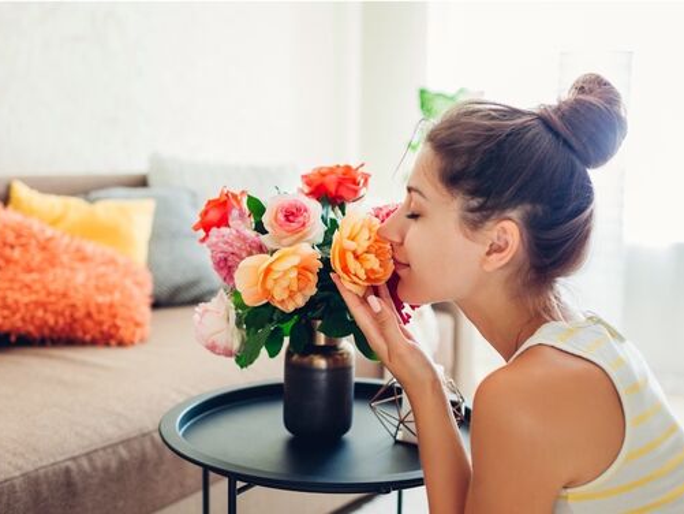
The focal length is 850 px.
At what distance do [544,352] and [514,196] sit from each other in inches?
8.1

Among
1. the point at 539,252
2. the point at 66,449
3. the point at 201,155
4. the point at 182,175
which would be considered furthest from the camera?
the point at 201,155

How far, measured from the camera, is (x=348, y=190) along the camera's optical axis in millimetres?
1362

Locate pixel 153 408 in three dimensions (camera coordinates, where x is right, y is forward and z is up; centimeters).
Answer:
(-41, 186, -33)

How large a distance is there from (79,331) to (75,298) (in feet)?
0.30

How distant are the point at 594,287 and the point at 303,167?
1570 mm

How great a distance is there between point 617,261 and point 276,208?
7.62 feet

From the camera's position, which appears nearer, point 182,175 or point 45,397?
point 45,397

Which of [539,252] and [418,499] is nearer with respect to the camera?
[539,252]

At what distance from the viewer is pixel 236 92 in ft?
12.3

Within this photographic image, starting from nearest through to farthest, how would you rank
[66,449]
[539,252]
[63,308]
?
[539,252] < [66,449] < [63,308]

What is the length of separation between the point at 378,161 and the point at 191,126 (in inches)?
46.3

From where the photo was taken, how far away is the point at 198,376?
208cm

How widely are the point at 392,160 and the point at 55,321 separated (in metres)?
2.42

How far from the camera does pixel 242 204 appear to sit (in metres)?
1.33

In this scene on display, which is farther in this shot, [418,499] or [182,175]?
[182,175]

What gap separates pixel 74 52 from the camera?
2967 millimetres

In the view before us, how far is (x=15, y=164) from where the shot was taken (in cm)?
283

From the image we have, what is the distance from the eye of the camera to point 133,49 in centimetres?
320

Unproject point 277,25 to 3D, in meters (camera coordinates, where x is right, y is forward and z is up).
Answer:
(-0.30, 3.93, 1.07)

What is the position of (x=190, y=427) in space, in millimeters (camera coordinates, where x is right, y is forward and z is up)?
(-271, 1526, -304)

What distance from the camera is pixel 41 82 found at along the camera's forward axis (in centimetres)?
287

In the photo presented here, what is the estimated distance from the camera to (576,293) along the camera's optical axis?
129cm
